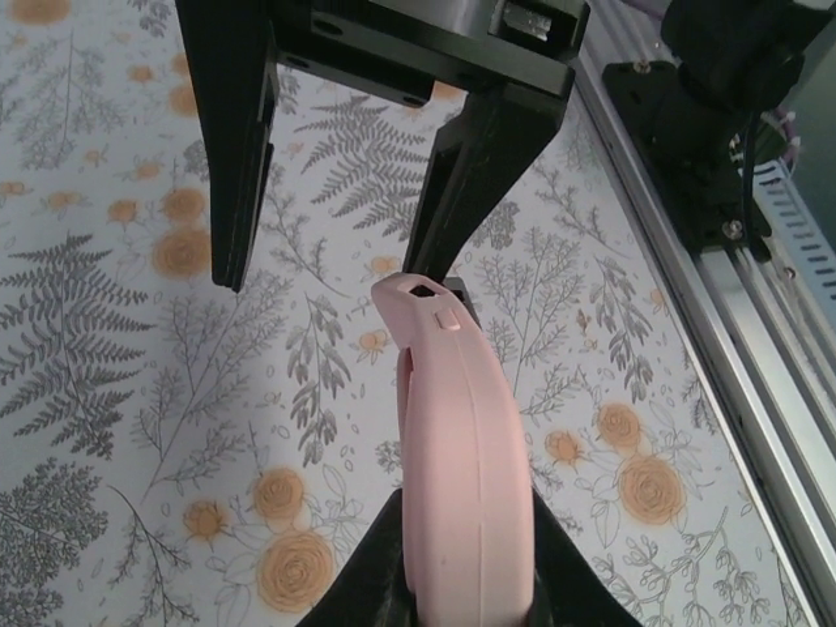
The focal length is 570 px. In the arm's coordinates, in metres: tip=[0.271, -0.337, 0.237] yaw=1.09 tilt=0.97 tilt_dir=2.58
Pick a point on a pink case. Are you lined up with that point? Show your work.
Pink case: pixel (464, 450)
Going straight down, the gripper lands at: (463, 516)
Gap right in the picture ≈ -0.004 m
Gap up in the picture ≈ 0.000 m
Picture right, in the arm's axes = (cos(yaw), sin(yaw)) = (cos(1.09), sin(1.09)) = (0.462, 0.887)
Picture up, in the arm's axes = (-sin(yaw), cos(yaw)) = (-0.887, 0.462)
Move = gap right × picture right + gap up × picture up = -0.004 × (0.462, 0.887) + 0.000 × (-0.887, 0.462) = (-0.002, -0.004) m
New position = tip + move = (0.271, -0.337) + (-0.002, -0.004) = (0.269, -0.341) m
Distance to move = √((-0.002)² + (-0.004)²) = 0.004 m
Lined up (within 0.02 m)? 0.004 < 0.02, so yes
